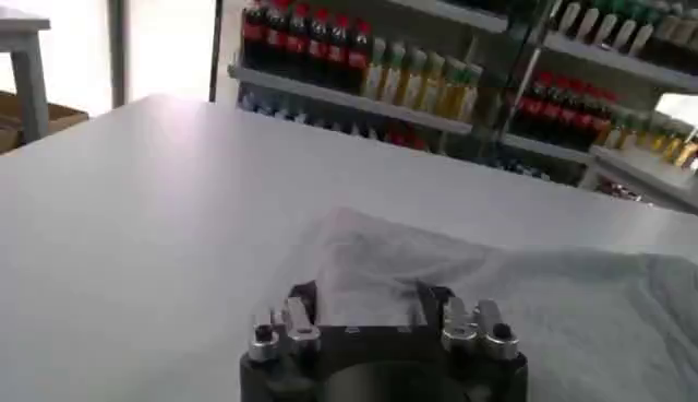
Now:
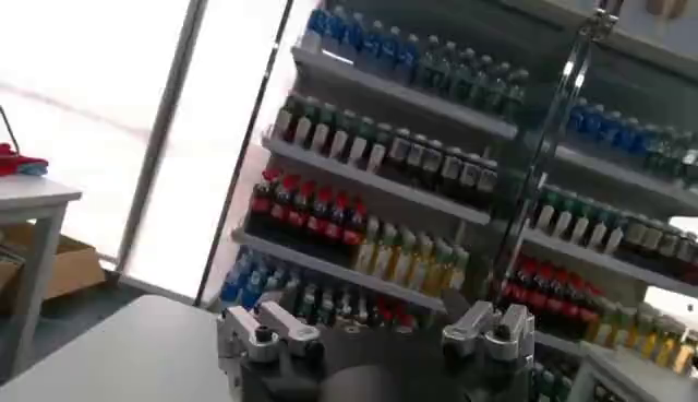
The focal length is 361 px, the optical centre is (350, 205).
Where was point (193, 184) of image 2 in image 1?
[172, 28]
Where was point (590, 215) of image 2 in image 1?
[619, 10]
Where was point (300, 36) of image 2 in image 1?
out of view
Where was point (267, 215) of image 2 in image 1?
[263, 44]
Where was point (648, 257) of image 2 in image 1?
[674, 54]
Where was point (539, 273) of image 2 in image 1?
[554, 85]
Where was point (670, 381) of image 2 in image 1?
[674, 171]
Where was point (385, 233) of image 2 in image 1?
[393, 54]
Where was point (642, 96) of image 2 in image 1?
out of view
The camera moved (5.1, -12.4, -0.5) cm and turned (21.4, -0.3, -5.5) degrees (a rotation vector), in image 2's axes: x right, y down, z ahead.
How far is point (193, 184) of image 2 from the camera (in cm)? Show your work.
Match in image 1: (172, 28)
Lens distortion: small
Corrected for the turn = (172, 28) rotated by (-21.4, 0.3, 5.5) degrees = (203, 161)
Parallax in y = 161 - 184 = -23 px
Pixels from centre = 161 - 205 = -44 px
Depth = (focal length * move down - pixels from centre * move ahead) / parallax = (361 * (-12.4) - (-44) * (-0.5)) / (-23) = (-4476.4 - 22) / (-23) = -4498.4 / (-23) = 195.6 cm
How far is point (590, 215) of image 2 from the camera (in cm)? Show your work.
Match in image 1: (619, 10)
Lens distortion: small
Corrected for the turn = (619, 10) rotated by (-21.4, 0.3, 5.5) degrees = (604, 183)
Parallax in y = 183 - 215 = -32 px
Pixels from centre = 183 - 205 = -22 px
Depth = (focal length * move down - pixels from centre * move ahead) / parallax = (361 * (-12.4) - (-22) * (-0.5)) / (-32) = (-4476.4 - 11) / (-32) = -4487.4 / (-32) = 140.2 cm
